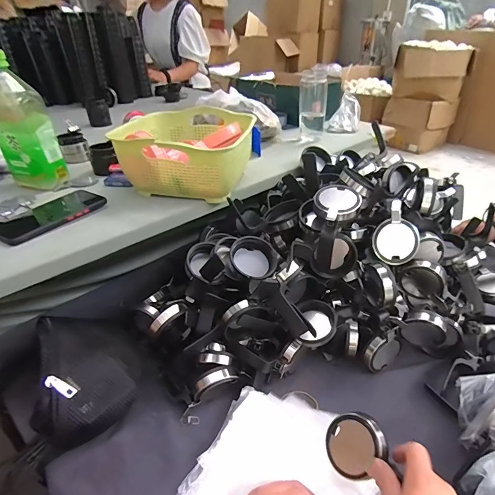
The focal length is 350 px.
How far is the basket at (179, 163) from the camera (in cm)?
67.9
